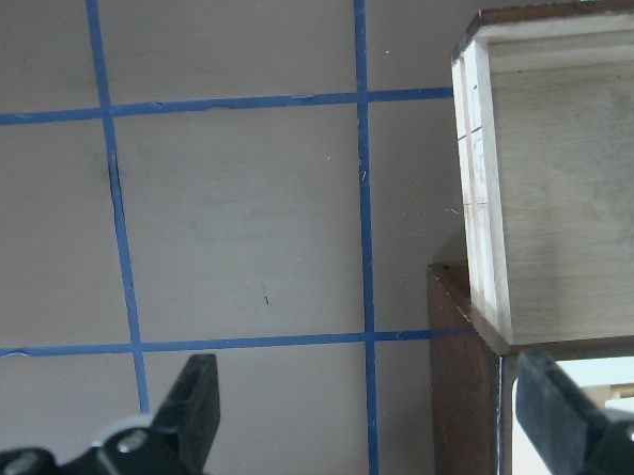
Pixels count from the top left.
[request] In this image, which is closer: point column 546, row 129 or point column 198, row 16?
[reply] point column 546, row 129
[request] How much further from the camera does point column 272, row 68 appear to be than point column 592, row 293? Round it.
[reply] ~9cm
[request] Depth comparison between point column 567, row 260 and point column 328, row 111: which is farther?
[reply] point column 328, row 111
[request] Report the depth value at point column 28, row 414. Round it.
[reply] ~53cm
